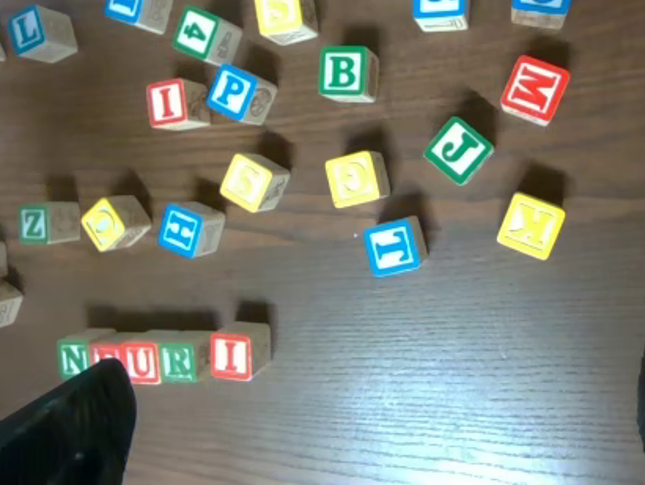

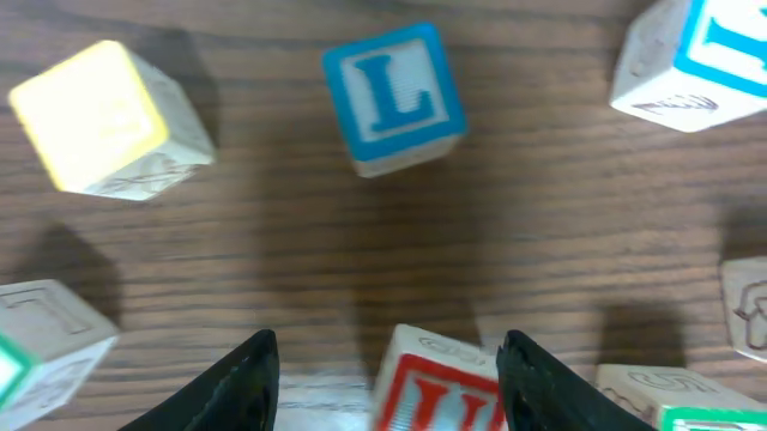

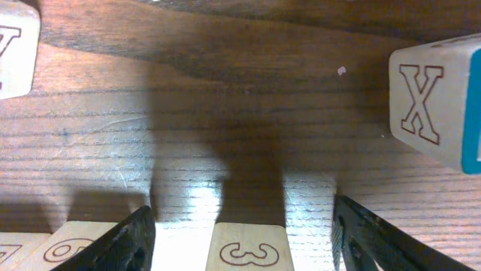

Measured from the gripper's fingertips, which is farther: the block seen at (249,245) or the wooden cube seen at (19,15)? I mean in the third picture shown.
The wooden cube
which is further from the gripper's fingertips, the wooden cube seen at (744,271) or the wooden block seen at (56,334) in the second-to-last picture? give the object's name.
The wooden cube
